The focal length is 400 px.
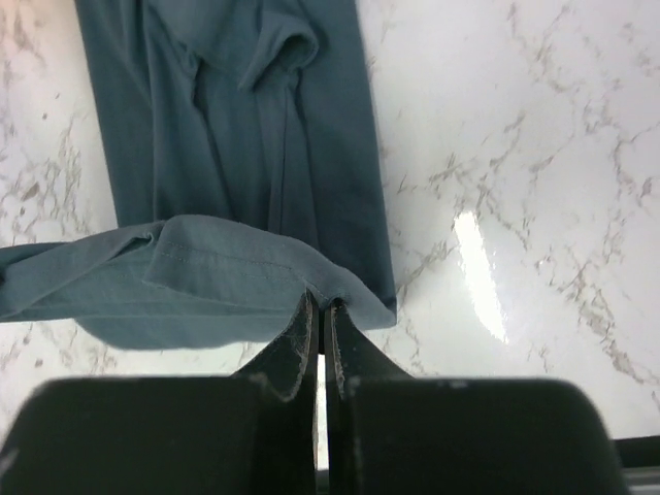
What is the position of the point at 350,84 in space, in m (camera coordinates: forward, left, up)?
(0.290, -0.016, 0.119)

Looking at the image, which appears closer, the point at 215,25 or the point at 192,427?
the point at 192,427

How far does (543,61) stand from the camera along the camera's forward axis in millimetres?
265

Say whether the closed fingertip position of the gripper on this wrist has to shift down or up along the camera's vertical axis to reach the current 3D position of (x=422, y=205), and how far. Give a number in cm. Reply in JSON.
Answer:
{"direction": "up", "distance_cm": 5.2}

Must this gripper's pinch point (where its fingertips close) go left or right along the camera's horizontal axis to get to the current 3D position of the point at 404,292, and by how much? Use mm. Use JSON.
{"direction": "right", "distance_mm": 60}

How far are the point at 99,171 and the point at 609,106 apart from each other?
0.396 meters

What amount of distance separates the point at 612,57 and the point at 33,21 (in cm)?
45.4

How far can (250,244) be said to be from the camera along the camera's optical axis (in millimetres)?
180

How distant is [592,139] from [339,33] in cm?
18.8

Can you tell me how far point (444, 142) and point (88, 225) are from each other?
314 mm

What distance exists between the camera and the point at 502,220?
0.283 m

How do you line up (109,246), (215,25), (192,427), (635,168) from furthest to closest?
(215,25) > (635,168) > (109,246) > (192,427)

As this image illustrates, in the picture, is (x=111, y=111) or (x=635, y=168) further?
(x=111, y=111)

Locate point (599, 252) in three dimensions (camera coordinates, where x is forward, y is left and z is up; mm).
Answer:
(272, -185, -3)

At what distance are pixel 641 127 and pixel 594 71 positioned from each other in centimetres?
4.7

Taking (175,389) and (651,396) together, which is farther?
(651,396)

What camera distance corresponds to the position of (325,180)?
0.298m

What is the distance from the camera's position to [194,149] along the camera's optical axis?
31.1 centimetres

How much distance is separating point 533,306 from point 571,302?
25 millimetres

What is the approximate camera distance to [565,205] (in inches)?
10.74

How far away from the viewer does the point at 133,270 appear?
0.227 m

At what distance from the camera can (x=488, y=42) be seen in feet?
0.889

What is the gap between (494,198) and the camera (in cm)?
28.3

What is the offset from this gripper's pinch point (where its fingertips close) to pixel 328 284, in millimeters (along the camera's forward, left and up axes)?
(3, -2, 7)

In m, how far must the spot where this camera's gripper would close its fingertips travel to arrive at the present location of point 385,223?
0.160

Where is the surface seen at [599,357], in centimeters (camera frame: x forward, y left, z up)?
(28.0, -19.1, -7.7)

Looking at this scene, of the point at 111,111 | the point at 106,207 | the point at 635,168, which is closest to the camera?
the point at 635,168
